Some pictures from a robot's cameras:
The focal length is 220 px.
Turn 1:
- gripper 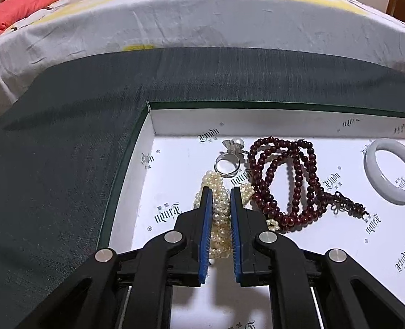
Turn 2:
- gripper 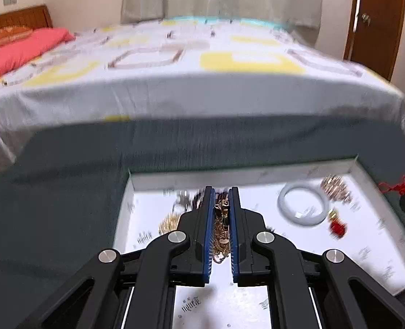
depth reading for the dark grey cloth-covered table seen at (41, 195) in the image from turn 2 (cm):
28.1
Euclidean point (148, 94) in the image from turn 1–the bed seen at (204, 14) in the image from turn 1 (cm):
19.6
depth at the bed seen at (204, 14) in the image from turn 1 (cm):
31.8
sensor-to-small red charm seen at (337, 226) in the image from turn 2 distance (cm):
22.6
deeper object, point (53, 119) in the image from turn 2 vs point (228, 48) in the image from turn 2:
point (228, 48) in the image from turn 2
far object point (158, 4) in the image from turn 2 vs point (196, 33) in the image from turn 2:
point (158, 4) in the image from turn 2
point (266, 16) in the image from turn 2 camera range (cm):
143.9
